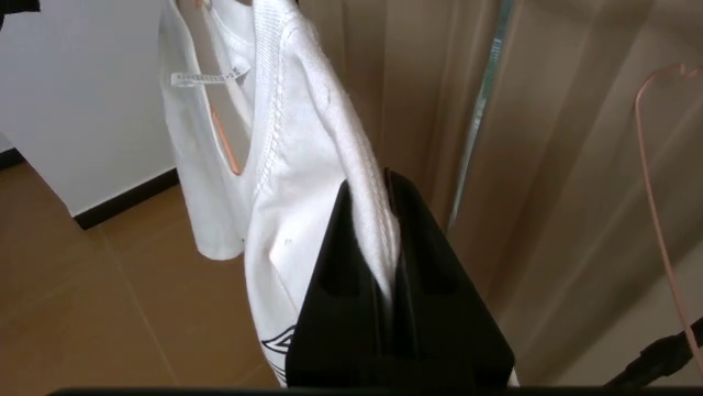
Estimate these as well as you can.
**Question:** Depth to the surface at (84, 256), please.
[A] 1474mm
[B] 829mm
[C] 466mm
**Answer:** A

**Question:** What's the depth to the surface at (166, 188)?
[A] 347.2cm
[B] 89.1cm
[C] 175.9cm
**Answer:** C

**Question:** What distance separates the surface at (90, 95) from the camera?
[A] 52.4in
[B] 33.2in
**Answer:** A

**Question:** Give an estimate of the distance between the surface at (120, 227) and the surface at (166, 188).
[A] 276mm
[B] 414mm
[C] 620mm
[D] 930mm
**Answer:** A

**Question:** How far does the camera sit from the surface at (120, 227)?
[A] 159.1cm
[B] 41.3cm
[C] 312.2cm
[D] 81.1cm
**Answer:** A

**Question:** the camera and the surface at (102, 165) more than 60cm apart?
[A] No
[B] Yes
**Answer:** B

